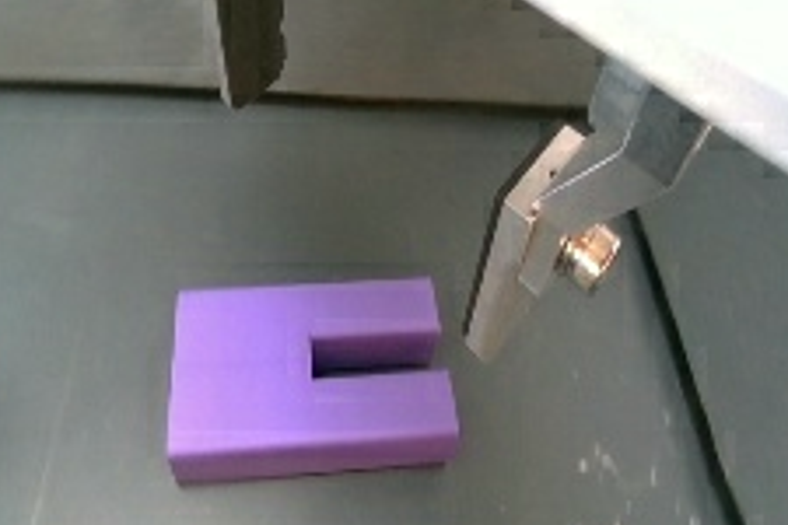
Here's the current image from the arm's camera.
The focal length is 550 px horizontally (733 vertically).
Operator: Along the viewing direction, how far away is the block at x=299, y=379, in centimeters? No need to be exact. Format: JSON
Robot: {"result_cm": 20}
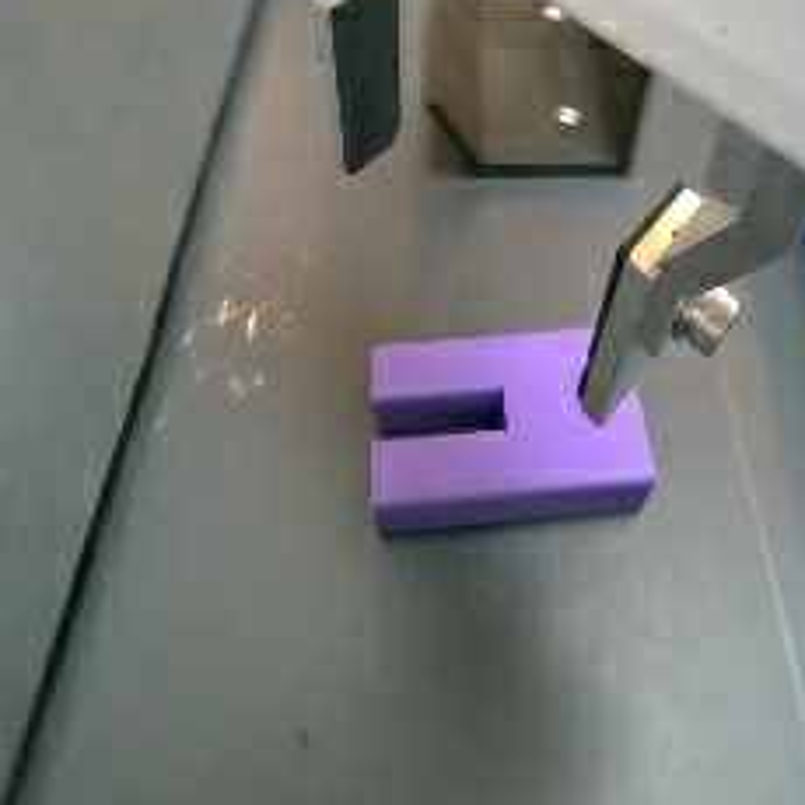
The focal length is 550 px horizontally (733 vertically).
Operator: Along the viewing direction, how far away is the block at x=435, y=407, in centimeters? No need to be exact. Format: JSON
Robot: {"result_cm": 21}
